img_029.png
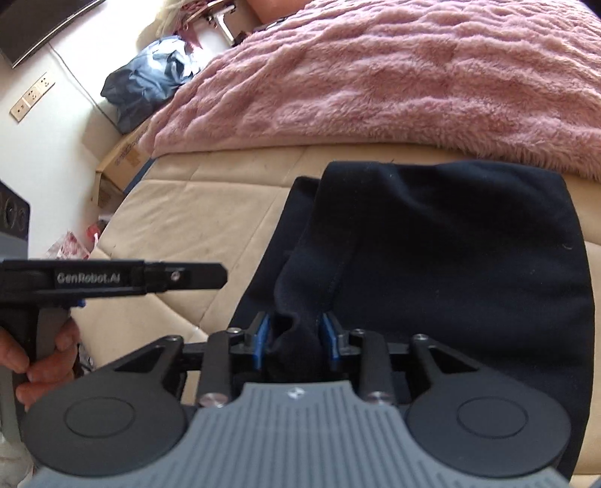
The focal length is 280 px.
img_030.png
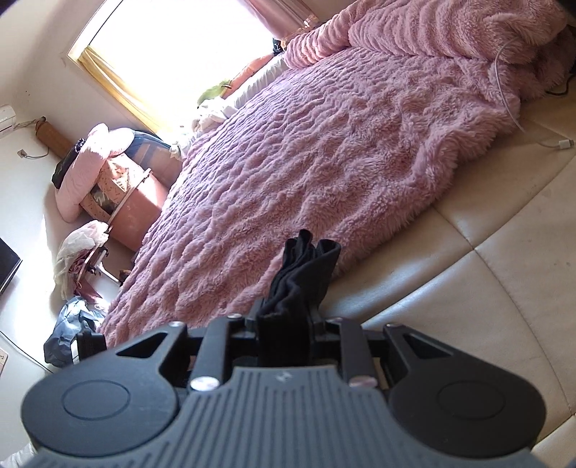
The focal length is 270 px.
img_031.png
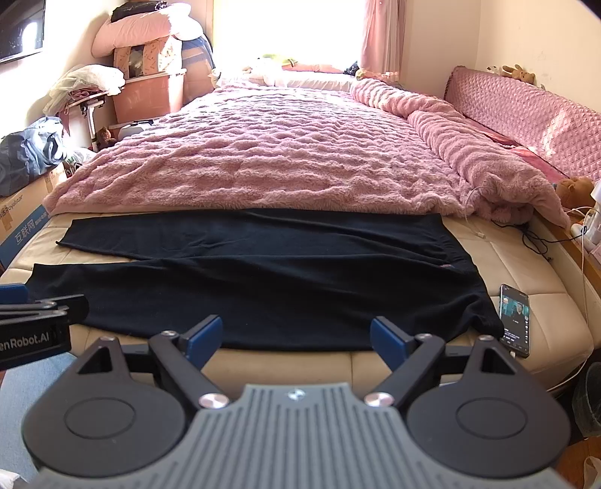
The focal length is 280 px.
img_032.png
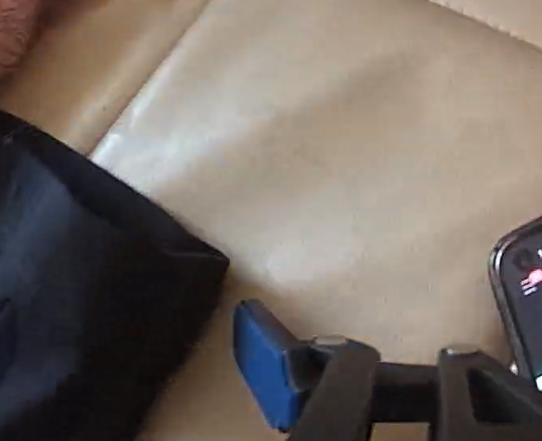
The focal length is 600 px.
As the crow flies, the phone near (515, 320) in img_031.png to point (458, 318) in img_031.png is 12.9 centimeters.
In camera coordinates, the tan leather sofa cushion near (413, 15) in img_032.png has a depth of 19.4 centimeters.
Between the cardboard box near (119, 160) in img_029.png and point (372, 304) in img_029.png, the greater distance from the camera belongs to the cardboard box near (119, 160) in img_029.png.
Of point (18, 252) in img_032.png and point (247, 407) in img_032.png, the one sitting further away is point (18, 252) in img_032.png.
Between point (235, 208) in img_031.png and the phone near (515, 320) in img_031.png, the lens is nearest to the phone near (515, 320) in img_031.png.
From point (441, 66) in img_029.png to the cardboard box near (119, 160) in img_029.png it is 120.3 centimeters.
